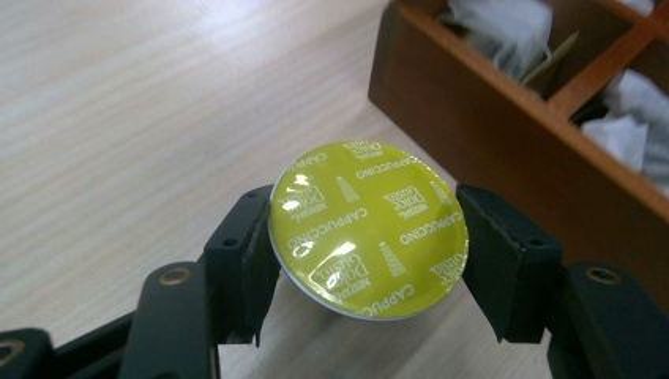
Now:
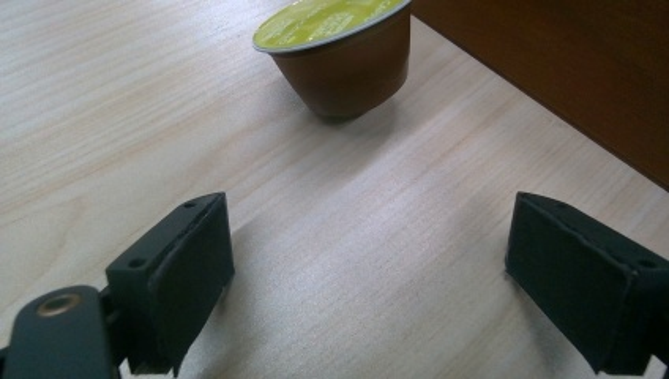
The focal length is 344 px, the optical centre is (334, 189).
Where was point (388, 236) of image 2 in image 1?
out of view
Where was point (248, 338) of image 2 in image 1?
out of view
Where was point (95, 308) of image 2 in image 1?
on the gripper
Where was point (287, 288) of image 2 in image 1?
out of view
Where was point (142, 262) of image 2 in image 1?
on the gripper
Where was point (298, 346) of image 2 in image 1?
out of view
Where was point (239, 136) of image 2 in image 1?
hidden
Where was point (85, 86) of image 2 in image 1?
[71, 232]
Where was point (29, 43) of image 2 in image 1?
[4, 175]
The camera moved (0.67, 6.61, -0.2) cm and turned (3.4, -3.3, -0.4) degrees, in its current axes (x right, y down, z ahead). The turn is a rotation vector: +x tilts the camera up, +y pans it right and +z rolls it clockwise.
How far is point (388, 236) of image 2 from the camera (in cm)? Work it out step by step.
Match in image 1: out of view, so can't triangulate
Depth ≈ 10.9 cm
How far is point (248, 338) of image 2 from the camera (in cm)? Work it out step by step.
Match in image 1: out of view, so can't triangulate
Depth ≈ 9.6 cm
